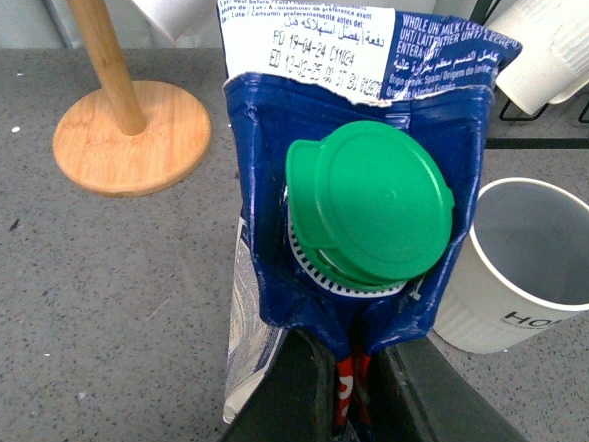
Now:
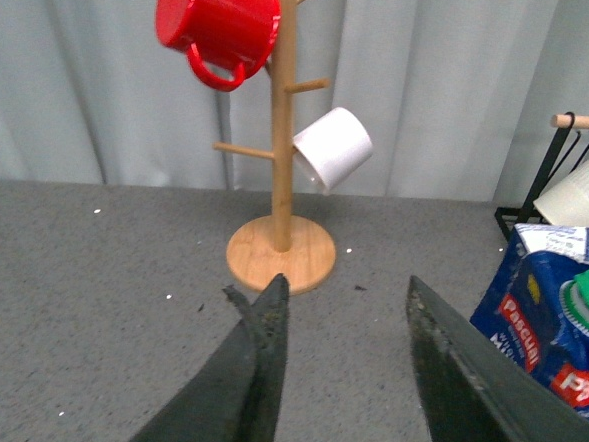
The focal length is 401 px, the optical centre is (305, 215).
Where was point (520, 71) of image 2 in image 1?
out of view
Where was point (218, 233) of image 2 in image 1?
[46, 113]
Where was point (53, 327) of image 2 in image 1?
out of view
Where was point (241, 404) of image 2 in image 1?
on the gripper
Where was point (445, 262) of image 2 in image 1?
hidden
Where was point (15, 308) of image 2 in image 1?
out of view
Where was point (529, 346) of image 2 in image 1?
hidden
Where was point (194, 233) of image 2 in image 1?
[9, 116]
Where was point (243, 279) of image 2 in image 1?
[76, 178]
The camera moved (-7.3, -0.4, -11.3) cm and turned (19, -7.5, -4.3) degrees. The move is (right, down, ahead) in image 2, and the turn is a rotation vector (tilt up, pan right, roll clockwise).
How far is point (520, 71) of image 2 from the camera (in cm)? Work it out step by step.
Match in image 1: out of view, so can't triangulate
Estimated depth ≈ 49.9 cm
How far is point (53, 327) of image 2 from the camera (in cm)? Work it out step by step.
Match in image 1: out of view, so can't triangulate
Estimated depth ≈ 39.2 cm
